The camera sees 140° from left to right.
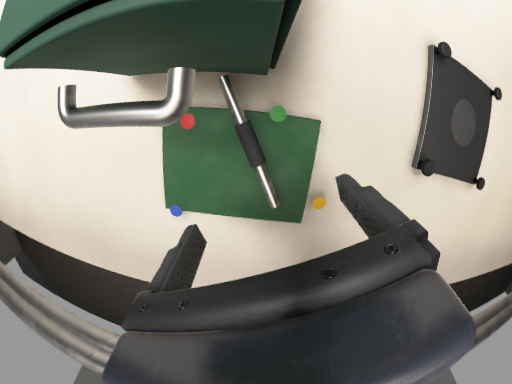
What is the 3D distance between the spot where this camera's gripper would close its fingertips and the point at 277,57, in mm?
153

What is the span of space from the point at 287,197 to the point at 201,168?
0.13 metres

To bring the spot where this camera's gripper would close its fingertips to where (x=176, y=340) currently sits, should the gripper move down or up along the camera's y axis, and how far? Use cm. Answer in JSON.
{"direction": "down", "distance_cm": 2.9}

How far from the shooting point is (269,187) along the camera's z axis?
284 millimetres

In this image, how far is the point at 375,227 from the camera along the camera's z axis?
8.6 centimetres

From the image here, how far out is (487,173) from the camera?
0.28 meters

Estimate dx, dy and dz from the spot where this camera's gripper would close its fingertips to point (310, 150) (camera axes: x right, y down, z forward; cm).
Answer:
(6.7, -7.2, 12.3)

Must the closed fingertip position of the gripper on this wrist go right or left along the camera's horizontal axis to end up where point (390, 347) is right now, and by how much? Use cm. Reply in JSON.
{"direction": "right", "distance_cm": 1.9}

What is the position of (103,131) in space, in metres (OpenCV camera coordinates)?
(-0.254, -0.101, 0.276)

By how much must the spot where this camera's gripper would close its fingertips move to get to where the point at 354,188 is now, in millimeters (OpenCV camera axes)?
(51, -17, -38)

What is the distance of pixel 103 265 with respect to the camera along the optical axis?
0.40 m

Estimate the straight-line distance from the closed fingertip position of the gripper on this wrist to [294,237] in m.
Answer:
0.21

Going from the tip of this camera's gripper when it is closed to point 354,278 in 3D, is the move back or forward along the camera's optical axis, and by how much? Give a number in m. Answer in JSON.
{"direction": "back", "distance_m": 0.105}

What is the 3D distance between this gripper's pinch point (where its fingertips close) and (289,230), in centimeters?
19.5

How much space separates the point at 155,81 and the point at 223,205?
21.3 centimetres

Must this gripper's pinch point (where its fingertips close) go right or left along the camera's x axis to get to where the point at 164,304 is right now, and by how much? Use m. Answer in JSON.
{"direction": "left", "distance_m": 0.043}

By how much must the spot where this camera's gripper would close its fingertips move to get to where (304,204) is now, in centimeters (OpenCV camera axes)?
(6.5, 0.3, 15.5)

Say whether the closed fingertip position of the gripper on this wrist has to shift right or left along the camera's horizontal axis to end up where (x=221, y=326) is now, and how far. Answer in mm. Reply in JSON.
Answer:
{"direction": "left", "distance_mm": 18}

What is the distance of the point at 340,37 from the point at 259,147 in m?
0.20

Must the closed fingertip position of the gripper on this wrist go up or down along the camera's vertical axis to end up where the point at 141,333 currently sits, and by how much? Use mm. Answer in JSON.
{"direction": "down", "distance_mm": 35}
